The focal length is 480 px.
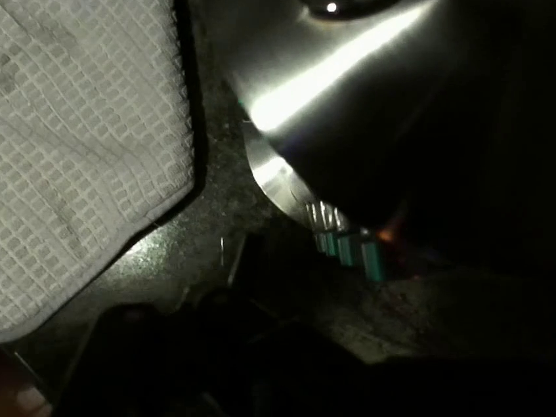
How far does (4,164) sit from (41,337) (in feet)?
0.524

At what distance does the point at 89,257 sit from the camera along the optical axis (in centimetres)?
44.4

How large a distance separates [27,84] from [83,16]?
79 millimetres

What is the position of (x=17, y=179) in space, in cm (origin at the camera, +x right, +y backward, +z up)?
(-23.3, -44.6, 2.6)

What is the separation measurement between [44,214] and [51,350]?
0.124m

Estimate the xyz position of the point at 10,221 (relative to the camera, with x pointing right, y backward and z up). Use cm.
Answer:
(-23.9, -44.6, -1.2)

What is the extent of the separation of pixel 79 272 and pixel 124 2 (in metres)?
0.244

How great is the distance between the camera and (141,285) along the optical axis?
1.483 ft

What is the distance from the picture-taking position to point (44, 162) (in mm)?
447

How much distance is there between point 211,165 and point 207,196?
0.029 metres

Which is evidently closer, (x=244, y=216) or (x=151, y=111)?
(x=151, y=111)

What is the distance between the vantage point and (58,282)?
1.463ft

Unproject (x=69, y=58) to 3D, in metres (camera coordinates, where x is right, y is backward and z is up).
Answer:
(-0.187, -0.444, 0.136)

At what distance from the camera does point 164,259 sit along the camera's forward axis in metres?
0.452

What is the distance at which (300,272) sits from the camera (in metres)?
0.453

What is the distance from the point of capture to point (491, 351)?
45.5cm

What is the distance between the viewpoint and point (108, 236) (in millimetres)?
439

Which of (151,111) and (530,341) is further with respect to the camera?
(530,341)

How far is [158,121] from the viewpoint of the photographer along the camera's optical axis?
420 millimetres

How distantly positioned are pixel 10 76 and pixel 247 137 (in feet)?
0.708
